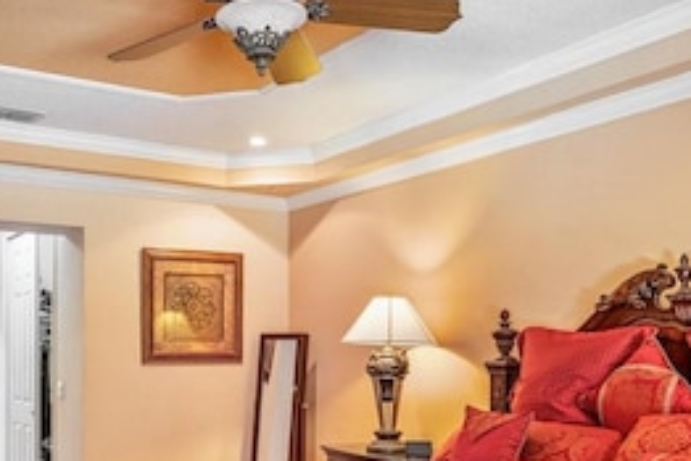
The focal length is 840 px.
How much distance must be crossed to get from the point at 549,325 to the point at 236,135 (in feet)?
7.14

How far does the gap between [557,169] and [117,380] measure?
2940 millimetres

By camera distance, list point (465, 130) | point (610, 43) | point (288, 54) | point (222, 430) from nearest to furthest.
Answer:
point (288, 54), point (610, 43), point (465, 130), point (222, 430)

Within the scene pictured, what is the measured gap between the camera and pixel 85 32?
3.58m

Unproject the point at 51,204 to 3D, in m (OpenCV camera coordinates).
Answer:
(-1.86, -0.17, 5.13)

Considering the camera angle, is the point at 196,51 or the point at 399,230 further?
the point at 399,230

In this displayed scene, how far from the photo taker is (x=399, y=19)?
294 cm

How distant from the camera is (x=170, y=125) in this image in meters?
4.93

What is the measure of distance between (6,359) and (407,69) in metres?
4.52

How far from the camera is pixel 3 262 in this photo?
708 cm

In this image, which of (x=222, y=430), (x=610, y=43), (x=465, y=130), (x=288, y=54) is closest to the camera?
(x=288, y=54)

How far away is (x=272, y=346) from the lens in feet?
19.6

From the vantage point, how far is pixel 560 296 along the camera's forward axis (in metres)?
4.31

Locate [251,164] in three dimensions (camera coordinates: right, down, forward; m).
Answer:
(-0.65, -0.43, 5.71)

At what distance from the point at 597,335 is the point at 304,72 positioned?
1709 millimetres

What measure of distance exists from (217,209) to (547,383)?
113 inches

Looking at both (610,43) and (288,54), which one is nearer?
(288,54)

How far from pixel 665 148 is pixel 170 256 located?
9.97ft

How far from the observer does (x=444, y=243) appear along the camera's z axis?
4985 millimetres

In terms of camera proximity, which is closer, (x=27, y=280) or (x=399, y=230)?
(x=399, y=230)

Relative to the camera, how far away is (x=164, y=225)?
5627 millimetres

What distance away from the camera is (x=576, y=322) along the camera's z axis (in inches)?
166

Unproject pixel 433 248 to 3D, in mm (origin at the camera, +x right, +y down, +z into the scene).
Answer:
(488, 126, 5048)
